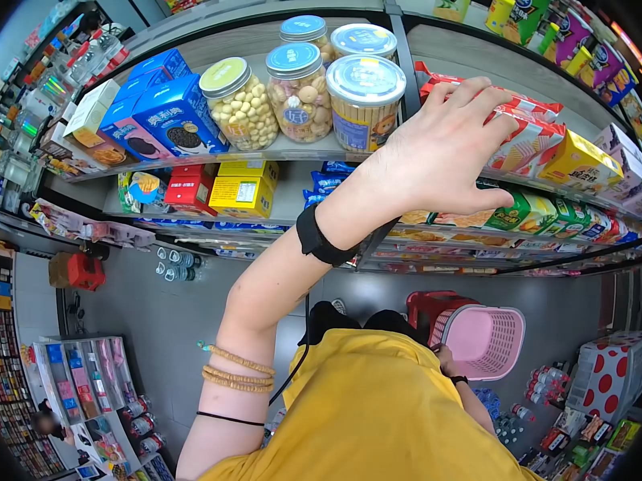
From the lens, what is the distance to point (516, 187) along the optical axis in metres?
0.39

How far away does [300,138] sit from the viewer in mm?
327

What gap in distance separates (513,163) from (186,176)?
604mm

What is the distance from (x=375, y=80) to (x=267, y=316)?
294mm

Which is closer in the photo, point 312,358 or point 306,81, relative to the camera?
point 306,81

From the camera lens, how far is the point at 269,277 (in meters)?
0.26

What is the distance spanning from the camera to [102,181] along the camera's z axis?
23.54 inches

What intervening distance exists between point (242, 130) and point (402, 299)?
1607 mm

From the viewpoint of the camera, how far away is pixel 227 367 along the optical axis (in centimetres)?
24.9

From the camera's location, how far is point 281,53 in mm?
216

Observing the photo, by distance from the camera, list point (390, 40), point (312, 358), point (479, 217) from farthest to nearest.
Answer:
point (312, 358), point (479, 217), point (390, 40)

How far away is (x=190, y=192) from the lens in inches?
17.63

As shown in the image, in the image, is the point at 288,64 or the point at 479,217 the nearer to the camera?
the point at 288,64

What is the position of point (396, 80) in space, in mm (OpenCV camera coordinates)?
(83, -174, 218)

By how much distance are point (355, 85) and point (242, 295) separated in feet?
0.88

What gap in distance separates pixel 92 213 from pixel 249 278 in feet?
2.81

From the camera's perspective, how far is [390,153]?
0.609 ft

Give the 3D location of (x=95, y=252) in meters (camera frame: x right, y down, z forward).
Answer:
(-2.013, 0.121, 1.507)

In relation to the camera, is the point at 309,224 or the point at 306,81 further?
the point at 306,81

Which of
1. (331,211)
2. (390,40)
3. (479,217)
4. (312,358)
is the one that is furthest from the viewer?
(312,358)

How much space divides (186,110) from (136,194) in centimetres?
39.5

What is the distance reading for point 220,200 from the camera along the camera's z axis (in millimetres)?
457

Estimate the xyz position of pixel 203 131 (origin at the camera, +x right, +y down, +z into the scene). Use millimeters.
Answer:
(-161, -149, 286)
